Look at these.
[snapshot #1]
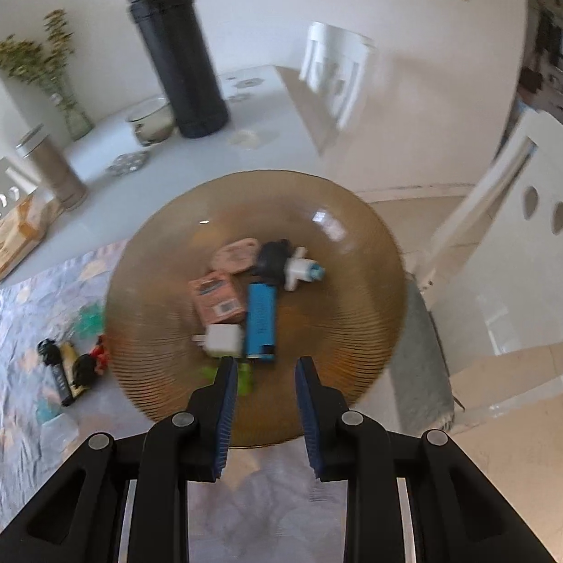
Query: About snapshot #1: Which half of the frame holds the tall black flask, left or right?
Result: left
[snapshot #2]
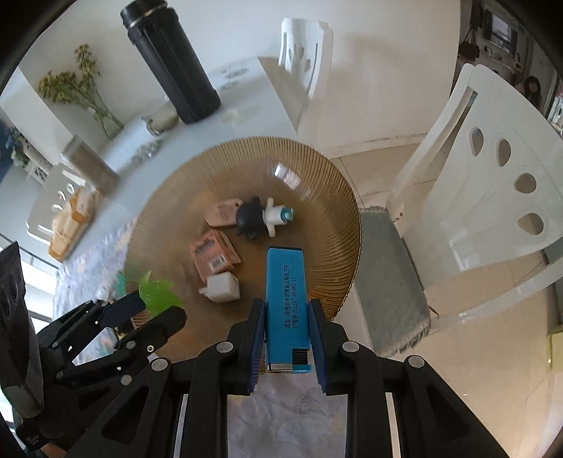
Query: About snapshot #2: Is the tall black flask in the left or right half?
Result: left
